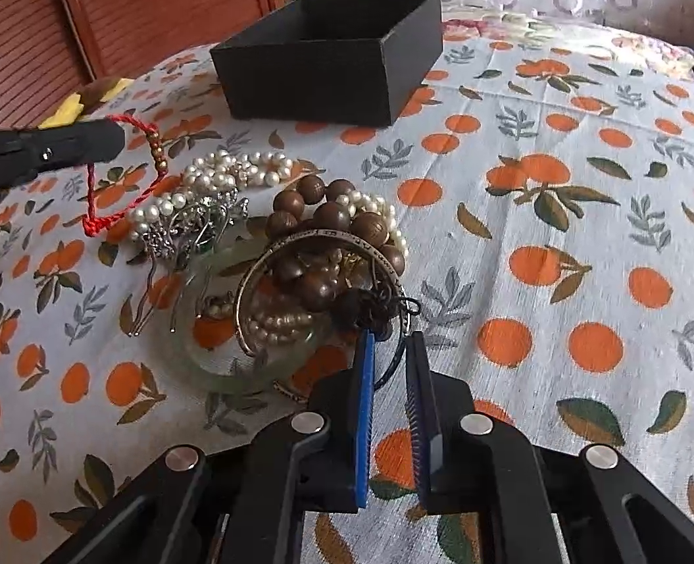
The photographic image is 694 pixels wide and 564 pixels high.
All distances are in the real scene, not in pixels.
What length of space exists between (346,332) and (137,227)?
4.94 inches

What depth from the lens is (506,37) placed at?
3.013 ft

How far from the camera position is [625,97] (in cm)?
21.6

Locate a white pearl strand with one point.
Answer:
[222, 183]

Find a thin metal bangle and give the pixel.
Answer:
(252, 288)

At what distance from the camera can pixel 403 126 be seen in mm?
228

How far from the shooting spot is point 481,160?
19.7cm

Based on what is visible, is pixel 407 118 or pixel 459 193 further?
pixel 407 118

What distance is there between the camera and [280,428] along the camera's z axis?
8.0 centimetres

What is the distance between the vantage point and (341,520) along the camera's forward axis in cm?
11.0

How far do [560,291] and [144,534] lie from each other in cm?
15.3

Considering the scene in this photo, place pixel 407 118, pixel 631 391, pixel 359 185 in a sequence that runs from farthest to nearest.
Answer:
pixel 407 118 → pixel 359 185 → pixel 631 391

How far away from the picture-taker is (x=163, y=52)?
899 mm

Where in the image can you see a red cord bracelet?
(117, 189)

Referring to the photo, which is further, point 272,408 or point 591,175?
point 591,175

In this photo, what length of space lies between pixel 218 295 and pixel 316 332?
0.172ft

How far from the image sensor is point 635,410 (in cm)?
10.7

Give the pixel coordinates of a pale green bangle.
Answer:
(232, 367)

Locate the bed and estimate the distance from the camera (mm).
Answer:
(620,170), 174 mm

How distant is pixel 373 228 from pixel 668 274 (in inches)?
5.04

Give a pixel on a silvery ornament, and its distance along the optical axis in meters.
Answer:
(193, 222), 0.193 meters

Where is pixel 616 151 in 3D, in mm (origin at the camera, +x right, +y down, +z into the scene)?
(152, -72, 184)

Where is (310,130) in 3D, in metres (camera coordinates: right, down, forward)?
(-0.024, -0.094, 0.242)
